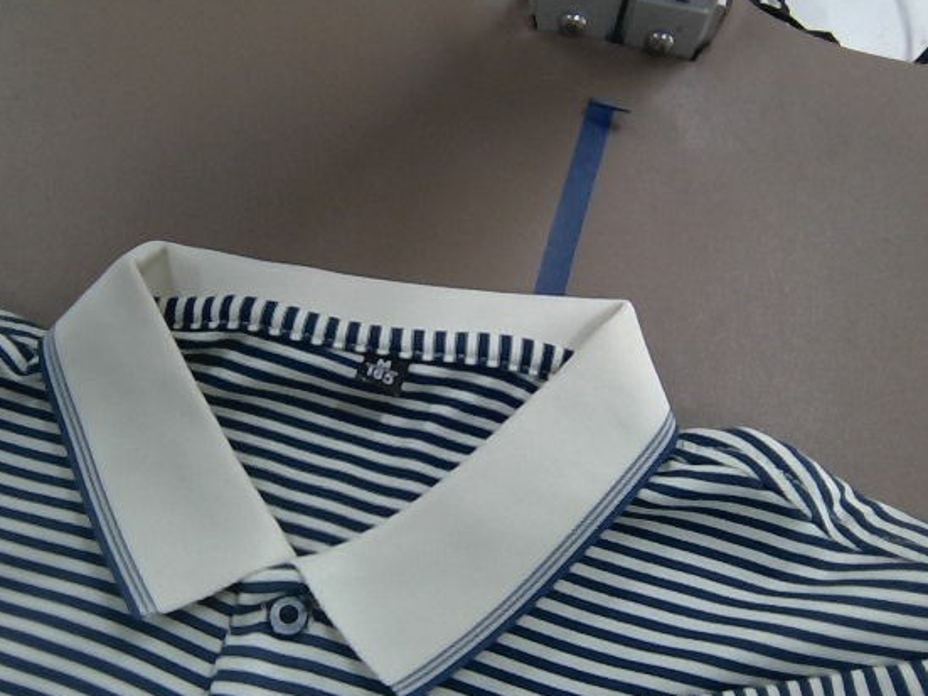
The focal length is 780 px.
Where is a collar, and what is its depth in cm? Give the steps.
Position in the image: (420, 592)
Edges: (67, 442), (616, 513)
Size in pixels = √((616 − 67)² + (513 − 442)²) = 554 px
True size ≈ 16.0 cm
Distance from the camera = focal length × true size ÷ size in pixels = 780 × 16.0 ÷ 554 = 22.5 cm
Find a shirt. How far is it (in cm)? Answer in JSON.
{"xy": [258, 528], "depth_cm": 22.0}
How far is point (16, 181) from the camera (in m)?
0.273
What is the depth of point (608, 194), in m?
0.273
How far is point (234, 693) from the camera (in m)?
0.203
